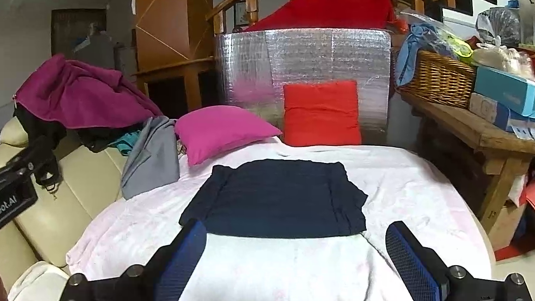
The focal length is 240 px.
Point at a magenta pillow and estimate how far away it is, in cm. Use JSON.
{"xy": [211, 130], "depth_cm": 89.3}
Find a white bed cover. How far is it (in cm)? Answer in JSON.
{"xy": [329, 283], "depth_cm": 44.8}
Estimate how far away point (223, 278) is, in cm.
46.7
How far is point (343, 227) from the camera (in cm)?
55.0
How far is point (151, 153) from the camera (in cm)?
88.3
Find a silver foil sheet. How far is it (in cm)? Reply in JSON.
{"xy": [256, 64], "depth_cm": 127.9}
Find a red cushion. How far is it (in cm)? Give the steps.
Position in the image: (321, 111)
Opposite edges: (284, 114), (358, 112)
Apparent size = √((358 - 284)² + (114 - 112)²) = 74 px
True size ≈ 39.1 cm
Depth = focal length × true size / apparent size = 240 × 39.1 / 74 = 126.8 cm
